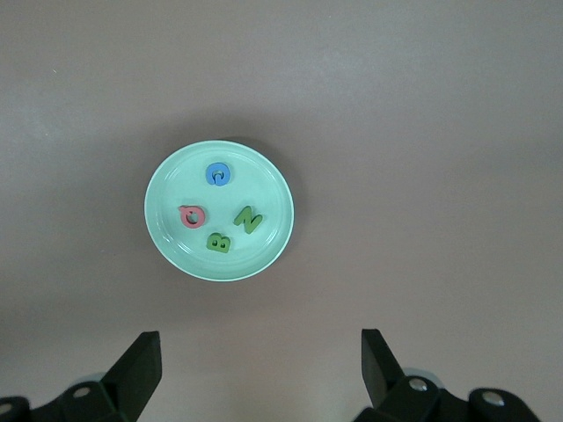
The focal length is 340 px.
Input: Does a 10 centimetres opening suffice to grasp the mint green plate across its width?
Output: no
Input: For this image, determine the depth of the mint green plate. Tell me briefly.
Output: That's 46.4 centimetres.
